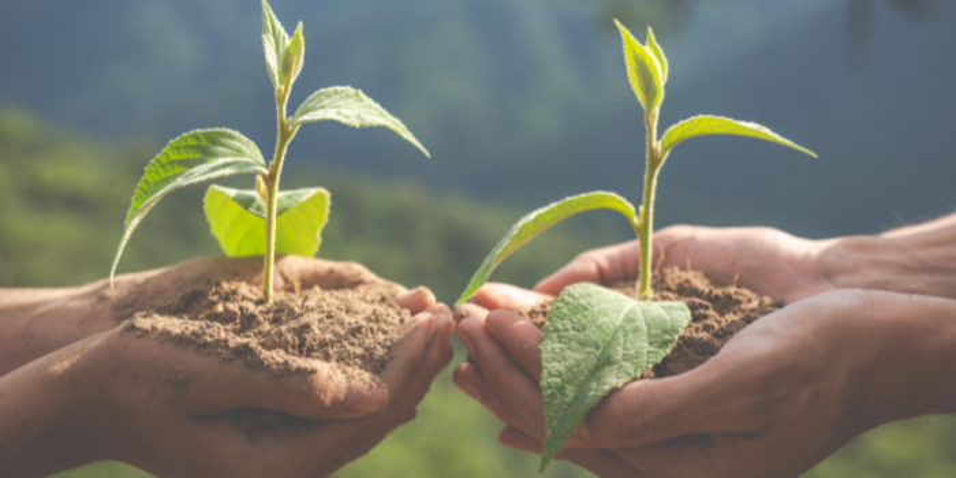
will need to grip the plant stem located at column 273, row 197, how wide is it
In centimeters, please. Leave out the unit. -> 0.4
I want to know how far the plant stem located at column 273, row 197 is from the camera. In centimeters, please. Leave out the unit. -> 34.2
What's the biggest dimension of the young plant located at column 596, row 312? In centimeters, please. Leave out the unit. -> 18.9
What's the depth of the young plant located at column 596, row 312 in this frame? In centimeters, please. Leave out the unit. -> 30.6
